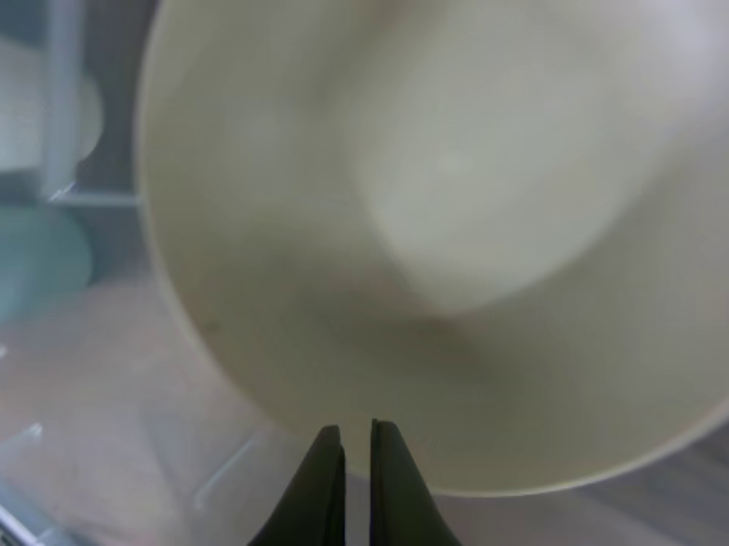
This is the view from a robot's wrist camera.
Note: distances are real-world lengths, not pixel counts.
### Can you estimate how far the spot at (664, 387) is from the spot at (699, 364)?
Roughly 0.01 meters

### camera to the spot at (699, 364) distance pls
Roughly 0.13 meters

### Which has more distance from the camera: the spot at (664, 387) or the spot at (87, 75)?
The spot at (87, 75)

